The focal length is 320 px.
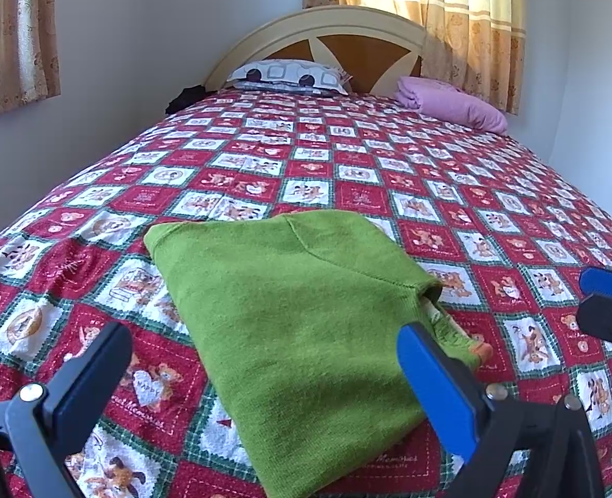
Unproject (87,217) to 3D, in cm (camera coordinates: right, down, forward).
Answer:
(-31.0, -4.2, 37.8)

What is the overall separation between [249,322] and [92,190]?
0.430 m

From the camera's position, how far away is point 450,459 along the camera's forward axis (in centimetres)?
18.9

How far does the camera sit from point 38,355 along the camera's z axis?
0.198 meters

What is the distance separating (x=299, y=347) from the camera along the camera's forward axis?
0.689 feet

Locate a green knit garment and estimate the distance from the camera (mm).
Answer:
(297,336), 220 mm

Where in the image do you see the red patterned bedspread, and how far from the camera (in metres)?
(323, 169), 0.608 metres

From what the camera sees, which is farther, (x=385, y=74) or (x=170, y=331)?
(x=385, y=74)

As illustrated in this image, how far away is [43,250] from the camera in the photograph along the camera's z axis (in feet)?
0.956

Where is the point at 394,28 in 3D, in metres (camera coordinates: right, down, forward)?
(0.570, -1.267, 1.501)

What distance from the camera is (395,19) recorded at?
4.820 feet

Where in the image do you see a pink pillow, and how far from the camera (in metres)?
(454, 104), 1.300 metres

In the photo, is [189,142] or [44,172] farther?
[44,172]

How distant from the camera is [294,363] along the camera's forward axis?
0.194m

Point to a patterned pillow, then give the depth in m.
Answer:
[292,78], 1.417 m

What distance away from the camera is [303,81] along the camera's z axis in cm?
141.3

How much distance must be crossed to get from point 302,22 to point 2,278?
6.235 feet

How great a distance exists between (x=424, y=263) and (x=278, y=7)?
186.1cm

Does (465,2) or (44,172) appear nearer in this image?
(44,172)

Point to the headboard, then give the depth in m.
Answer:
[344,38], 1.567 m

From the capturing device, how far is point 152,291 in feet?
0.955

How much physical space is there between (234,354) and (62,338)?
17.5 centimetres
